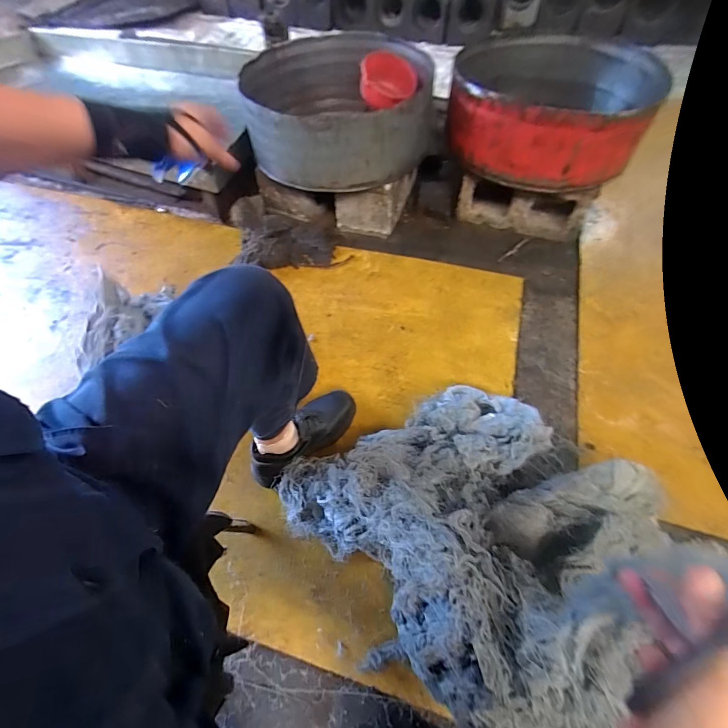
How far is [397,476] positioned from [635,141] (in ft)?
3.237

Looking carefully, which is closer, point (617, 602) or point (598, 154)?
point (617, 602)

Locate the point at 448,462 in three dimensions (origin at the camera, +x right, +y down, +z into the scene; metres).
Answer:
(0.159, 0.184, 0.708)

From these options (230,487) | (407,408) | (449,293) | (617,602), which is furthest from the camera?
(449,293)

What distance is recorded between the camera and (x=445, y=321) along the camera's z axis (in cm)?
102.5

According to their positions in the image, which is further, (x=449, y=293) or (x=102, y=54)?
(x=102, y=54)

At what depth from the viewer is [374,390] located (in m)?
0.922

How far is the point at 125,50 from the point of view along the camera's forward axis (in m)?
1.665

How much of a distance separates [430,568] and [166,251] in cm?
115.6

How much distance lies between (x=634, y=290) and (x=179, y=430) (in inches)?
46.52

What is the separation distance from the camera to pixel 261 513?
2.537 feet

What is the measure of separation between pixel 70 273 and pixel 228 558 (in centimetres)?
100.9

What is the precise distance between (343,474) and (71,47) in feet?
7.933

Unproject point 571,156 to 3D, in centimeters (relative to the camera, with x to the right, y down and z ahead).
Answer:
(52.2, -52.2, 95.5)

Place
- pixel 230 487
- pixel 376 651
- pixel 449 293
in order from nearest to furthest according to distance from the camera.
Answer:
pixel 376 651 < pixel 230 487 < pixel 449 293

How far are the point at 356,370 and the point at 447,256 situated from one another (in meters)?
0.501

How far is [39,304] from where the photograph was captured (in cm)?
108.7

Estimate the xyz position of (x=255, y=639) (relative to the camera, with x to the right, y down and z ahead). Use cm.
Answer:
(-18.9, 47.7, 65.7)

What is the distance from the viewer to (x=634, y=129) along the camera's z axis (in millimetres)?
898

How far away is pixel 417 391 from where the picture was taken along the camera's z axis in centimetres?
91.8

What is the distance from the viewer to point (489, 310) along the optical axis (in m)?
1.043

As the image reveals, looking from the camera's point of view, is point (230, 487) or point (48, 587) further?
point (230, 487)

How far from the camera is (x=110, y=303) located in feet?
2.684
